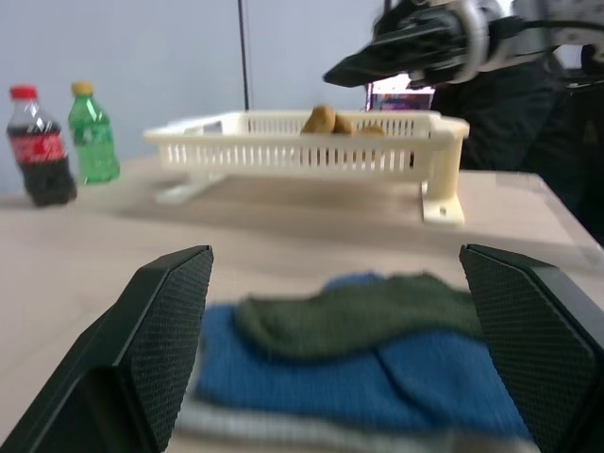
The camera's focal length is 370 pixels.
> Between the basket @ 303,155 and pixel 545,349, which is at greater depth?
the basket @ 303,155
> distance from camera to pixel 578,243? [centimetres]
32.1 cm
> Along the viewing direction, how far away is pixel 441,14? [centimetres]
28.4 cm
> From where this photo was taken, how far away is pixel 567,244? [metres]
0.320 m
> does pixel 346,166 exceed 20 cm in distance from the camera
yes
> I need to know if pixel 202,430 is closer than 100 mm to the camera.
no
